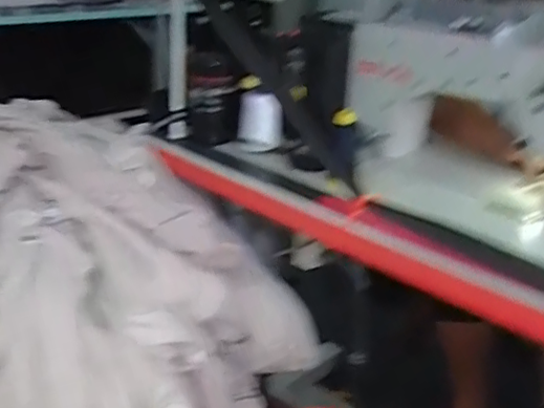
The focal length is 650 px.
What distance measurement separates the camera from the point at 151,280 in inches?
33.64

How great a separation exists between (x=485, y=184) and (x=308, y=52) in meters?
0.382

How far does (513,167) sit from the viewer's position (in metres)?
1.101

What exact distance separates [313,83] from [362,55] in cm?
9.8

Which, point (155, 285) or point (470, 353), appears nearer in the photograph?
point (155, 285)

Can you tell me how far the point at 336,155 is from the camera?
3.591 ft

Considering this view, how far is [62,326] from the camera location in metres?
0.784

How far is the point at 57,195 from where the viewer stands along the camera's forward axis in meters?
0.928

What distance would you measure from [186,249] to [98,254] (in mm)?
124

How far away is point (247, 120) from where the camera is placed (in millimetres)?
1096

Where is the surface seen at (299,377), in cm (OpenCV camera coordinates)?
(6.6, 41.6, 155.6)

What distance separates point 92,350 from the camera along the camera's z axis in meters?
0.779

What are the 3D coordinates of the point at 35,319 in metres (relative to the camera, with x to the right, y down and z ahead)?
(-0.283, 0.138, 0.778)

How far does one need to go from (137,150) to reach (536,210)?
0.642 meters

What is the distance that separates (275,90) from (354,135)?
16.0 cm

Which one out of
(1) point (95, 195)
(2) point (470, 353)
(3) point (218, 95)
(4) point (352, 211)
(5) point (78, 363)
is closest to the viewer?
(5) point (78, 363)

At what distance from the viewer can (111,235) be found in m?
0.912

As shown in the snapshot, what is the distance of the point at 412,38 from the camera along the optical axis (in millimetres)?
1089

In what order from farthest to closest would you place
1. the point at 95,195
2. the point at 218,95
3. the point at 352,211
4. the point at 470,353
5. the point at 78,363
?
the point at 470,353
the point at 218,95
the point at 95,195
the point at 352,211
the point at 78,363

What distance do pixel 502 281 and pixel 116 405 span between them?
48.6 centimetres

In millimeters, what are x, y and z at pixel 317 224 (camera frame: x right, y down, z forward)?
(65, 30, 937)

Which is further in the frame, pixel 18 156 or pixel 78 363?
pixel 18 156

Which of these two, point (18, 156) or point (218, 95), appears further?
point (218, 95)
